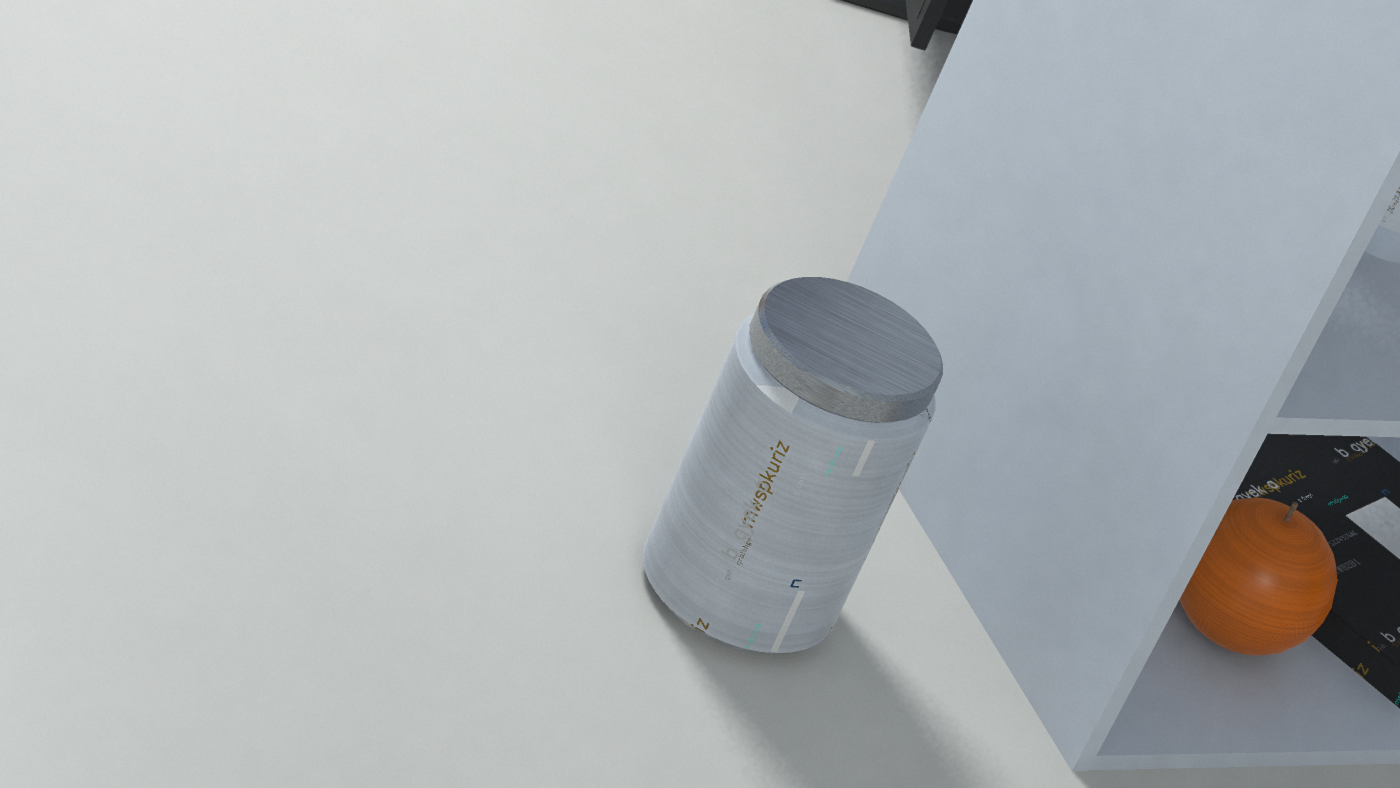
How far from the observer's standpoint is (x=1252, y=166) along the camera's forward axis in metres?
1.71

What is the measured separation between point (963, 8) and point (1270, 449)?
397mm

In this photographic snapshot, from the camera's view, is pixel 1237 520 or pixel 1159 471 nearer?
pixel 1159 471

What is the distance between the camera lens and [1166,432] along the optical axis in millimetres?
1759

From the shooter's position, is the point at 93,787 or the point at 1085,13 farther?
the point at 1085,13

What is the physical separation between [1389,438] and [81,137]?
0.67 metres

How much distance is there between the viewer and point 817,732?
177.2cm

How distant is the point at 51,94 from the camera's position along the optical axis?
1.96 m

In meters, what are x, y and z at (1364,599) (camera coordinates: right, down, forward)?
(0.308, 0.095, 1.951)

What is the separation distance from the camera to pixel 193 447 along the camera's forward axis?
1.78m

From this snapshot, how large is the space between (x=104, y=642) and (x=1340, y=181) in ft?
1.71

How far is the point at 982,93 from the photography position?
188.7 centimetres

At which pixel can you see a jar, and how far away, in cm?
(793, 465), 173.7 cm

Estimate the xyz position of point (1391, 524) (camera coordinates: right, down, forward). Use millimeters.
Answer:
(330, 62, 2011)

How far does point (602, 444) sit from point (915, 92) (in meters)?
0.43

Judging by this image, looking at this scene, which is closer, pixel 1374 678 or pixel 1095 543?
pixel 1095 543

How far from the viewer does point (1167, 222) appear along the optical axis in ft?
5.78

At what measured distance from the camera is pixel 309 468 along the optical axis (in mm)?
1796
